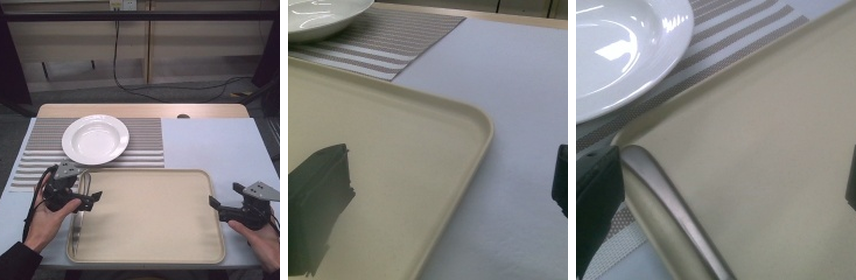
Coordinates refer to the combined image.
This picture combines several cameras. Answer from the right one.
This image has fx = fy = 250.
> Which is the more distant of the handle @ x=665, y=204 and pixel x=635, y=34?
Pixel x=635, y=34
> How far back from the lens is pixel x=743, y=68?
About 8.5 inches
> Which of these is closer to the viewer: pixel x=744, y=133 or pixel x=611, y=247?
Pixel x=611, y=247
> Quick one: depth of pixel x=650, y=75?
About 7.0 inches
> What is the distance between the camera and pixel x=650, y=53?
About 8.3 inches
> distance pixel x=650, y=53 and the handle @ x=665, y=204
About 5.1 inches
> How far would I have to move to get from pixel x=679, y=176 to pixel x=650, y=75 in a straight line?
About 2.9 inches
